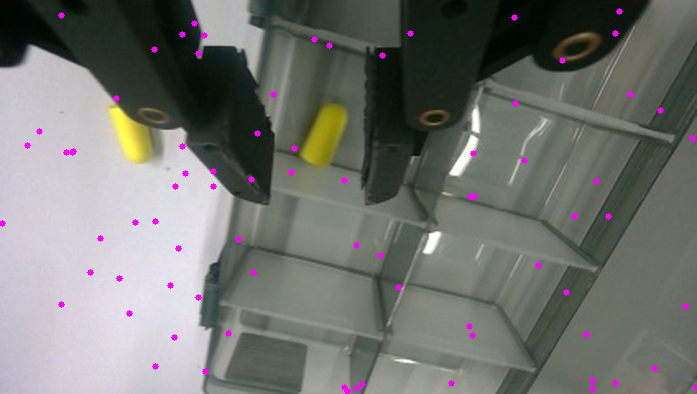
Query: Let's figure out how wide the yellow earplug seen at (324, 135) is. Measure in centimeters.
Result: 1.1 cm
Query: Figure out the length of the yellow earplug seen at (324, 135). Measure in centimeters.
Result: 2.5 cm
